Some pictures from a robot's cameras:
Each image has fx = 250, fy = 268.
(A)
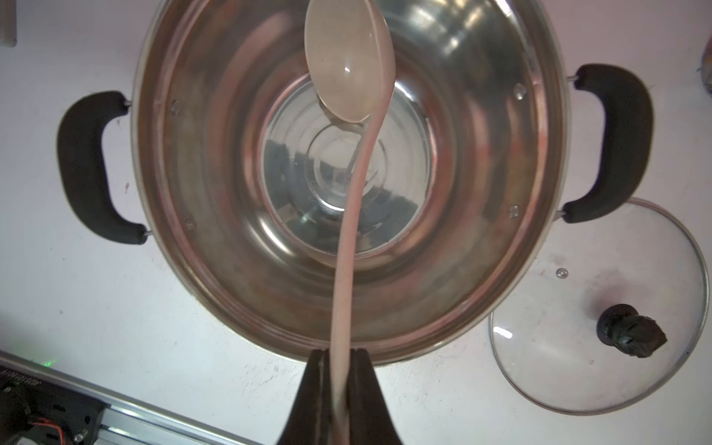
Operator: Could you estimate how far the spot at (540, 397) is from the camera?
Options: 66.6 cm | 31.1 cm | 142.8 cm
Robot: 31.1 cm
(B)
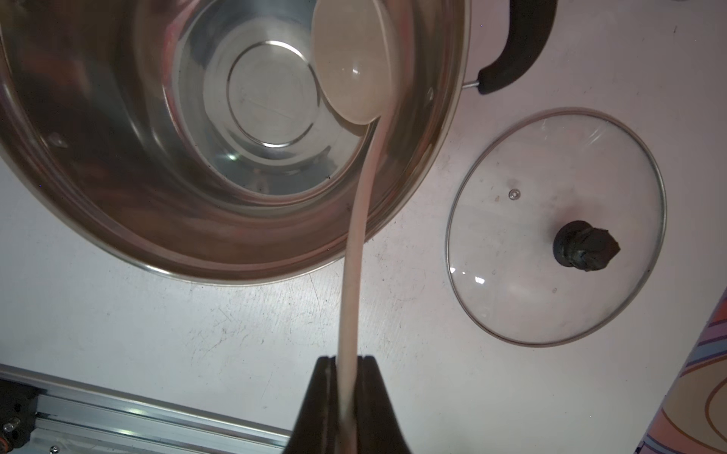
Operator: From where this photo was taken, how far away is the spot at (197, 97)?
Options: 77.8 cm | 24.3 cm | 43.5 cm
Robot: 24.3 cm
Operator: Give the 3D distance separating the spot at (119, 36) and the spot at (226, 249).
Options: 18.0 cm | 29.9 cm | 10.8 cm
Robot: 18.0 cm
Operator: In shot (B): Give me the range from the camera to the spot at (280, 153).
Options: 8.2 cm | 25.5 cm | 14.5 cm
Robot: 25.5 cm
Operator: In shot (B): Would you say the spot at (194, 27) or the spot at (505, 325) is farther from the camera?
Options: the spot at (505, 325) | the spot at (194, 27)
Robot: the spot at (505, 325)
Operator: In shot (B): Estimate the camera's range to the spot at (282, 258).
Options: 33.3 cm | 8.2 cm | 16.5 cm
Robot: 16.5 cm
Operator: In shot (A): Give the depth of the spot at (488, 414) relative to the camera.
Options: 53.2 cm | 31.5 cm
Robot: 31.5 cm
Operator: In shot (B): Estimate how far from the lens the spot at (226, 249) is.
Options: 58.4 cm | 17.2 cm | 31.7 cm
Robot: 17.2 cm
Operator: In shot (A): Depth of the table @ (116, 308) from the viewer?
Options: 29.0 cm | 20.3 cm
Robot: 29.0 cm
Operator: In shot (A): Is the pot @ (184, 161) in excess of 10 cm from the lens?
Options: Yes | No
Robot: Yes
